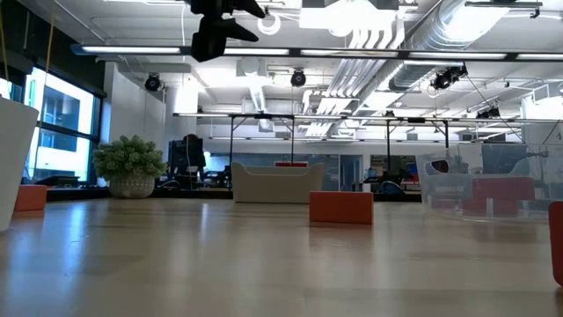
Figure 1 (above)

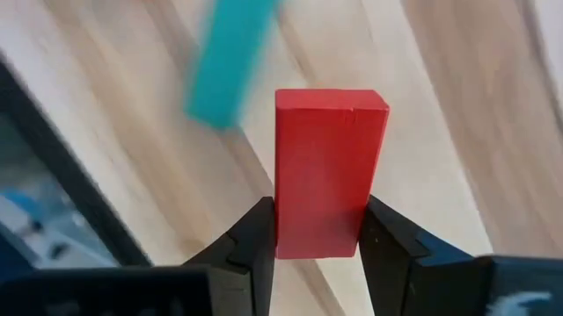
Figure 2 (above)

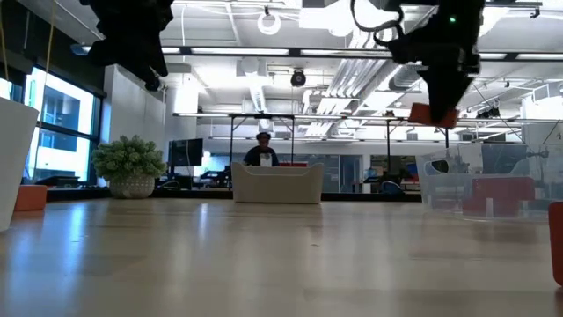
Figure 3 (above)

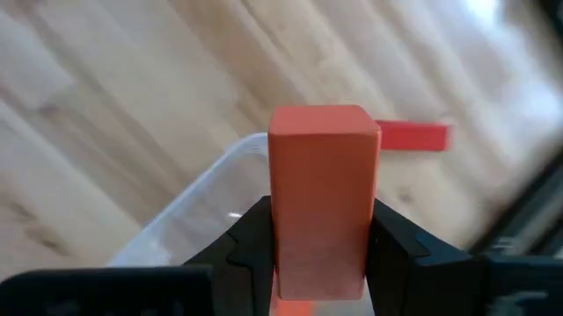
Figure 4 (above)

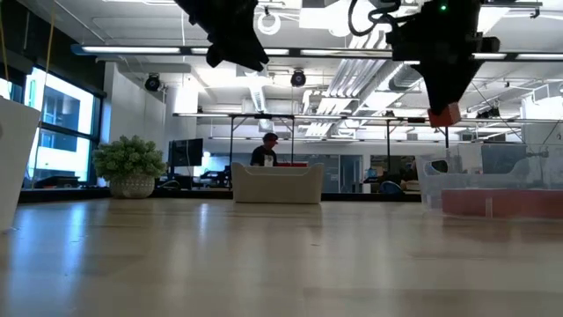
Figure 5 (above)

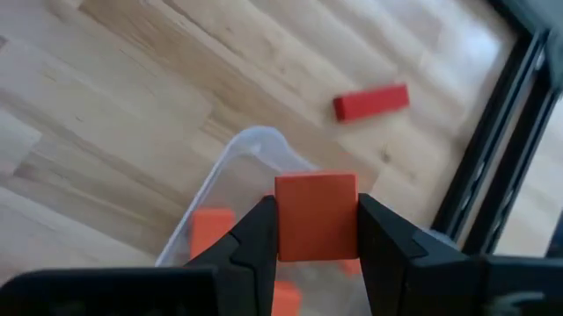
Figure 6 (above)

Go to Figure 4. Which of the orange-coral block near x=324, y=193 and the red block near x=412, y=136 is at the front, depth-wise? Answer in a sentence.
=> The nearer to the camera, of the orange-coral block near x=324, y=193 and the red block near x=412, y=136, is the orange-coral block.
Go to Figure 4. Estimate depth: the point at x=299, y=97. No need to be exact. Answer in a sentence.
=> From the lens, the point at x=299, y=97 is about 0.24 meters away.
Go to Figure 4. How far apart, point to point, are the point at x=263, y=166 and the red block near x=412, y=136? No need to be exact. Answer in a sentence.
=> The direct distance between the point at x=263, y=166 and the red block near x=412, y=136 works out to 0.14 meters.
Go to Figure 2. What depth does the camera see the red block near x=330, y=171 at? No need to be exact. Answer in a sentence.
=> The range from the camera to the red block near x=330, y=171 is 0.08 meters.
